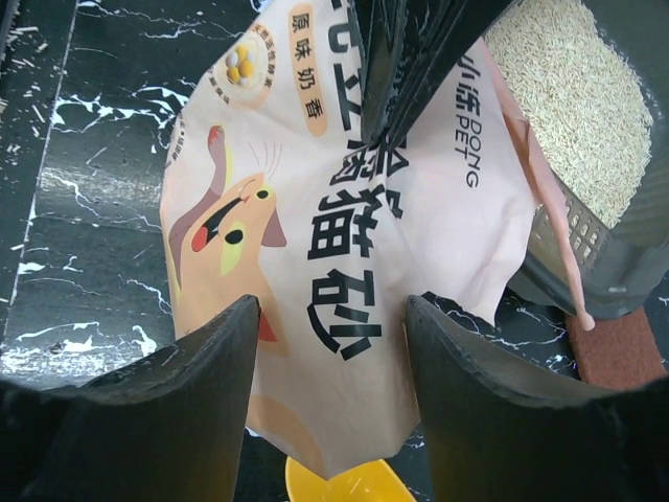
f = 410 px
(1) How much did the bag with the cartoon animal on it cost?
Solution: I can't tell what the bag cost from this photo.
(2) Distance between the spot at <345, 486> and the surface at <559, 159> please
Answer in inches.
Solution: roughly 12.9in
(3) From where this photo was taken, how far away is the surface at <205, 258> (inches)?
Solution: roughly 7.3in
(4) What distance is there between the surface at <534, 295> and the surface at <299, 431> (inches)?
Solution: roughly 9.9in
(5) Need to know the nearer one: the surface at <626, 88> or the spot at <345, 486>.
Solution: the spot at <345, 486>
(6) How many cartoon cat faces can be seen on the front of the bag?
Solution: There is one cartoon cat face visible on the bag.
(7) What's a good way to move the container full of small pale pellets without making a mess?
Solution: Keep it level and support it from both sides or underneath, moving slowly so the loose pellets don't spill.
